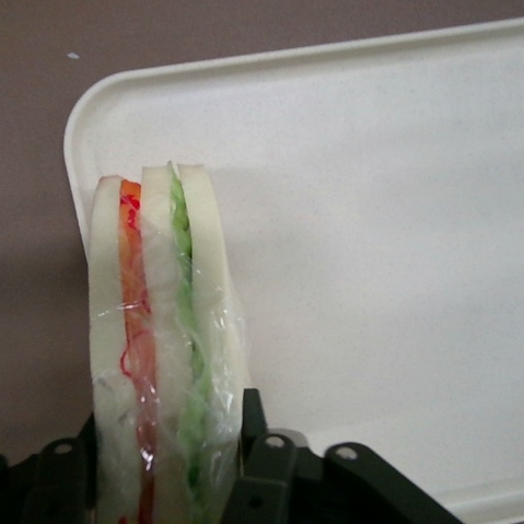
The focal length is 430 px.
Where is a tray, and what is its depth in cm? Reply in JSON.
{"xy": [403, 174], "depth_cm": 21.4}
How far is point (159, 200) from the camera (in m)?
0.137
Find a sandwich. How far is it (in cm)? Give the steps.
Position in the image: (169, 373)
Endpoints: (89, 346), (240, 341)
Size in the image = √((240 − 89)² + (346 − 341)²) = 151 px
Real size ≈ 4.5 cm
Distance = focal length × real size / size in the image = 430 × 4.5 / 151 = 12.8 cm
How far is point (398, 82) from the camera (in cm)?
20.7
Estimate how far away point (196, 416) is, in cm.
11.9
